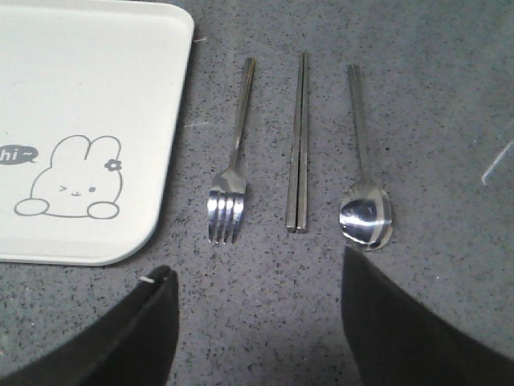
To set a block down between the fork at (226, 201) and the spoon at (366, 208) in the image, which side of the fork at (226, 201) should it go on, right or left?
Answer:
right
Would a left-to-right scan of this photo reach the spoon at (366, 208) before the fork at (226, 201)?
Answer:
no
